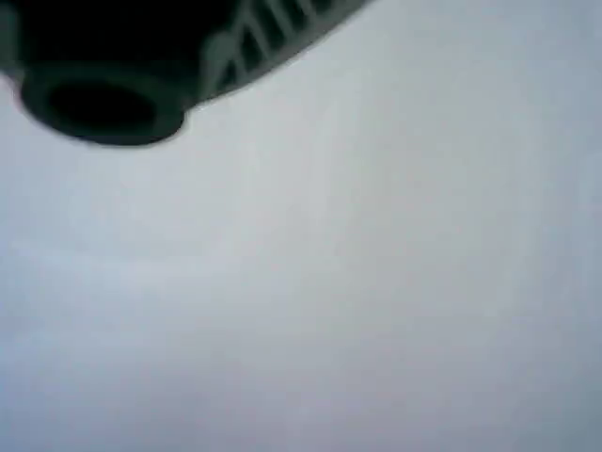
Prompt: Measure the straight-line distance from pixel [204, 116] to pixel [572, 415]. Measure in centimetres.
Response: 26.2

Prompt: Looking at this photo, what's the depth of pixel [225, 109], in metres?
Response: 0.222

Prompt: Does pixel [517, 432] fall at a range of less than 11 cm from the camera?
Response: No.

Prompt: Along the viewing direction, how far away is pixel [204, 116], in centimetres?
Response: 22.3

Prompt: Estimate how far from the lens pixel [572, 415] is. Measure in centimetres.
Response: 24.0

